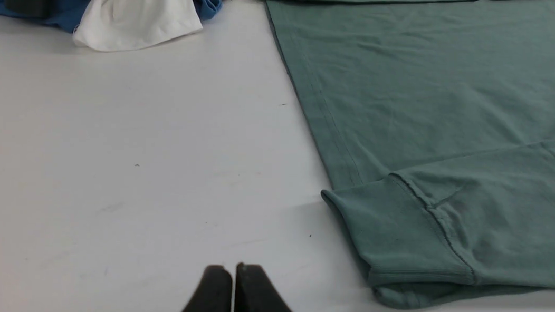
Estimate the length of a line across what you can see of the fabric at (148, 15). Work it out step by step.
True size: about 13.3 cm
Edge pixels: (81, 20), (196, 13)
Apparent size = sqrt((196 - 81)^2 + (20 - 13)^2) = 115 px
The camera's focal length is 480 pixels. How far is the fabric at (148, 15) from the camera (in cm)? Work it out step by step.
Depth = focal length * true size / apparent size = 480 * 13.3 / 115 = 55.5 cm
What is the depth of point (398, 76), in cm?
45.5
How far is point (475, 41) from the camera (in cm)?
49.5
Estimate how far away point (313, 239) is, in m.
0.31
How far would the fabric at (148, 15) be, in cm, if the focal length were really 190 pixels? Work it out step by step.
Depth = focal length * true size / apparent size = 190 * 13.3 / 115 = 22.0 cm
